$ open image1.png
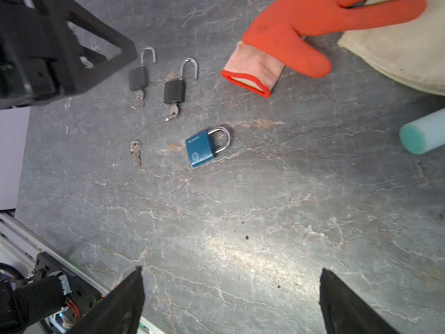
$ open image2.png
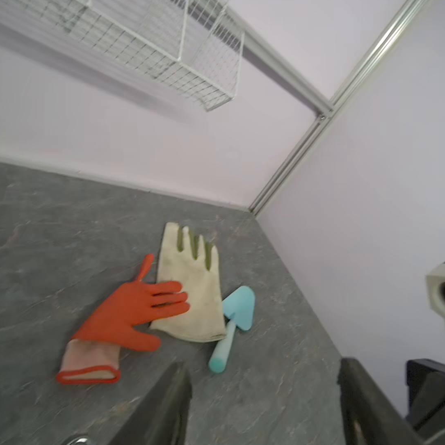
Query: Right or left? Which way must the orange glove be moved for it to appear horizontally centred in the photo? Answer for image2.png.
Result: right
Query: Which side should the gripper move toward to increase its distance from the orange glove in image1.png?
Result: left
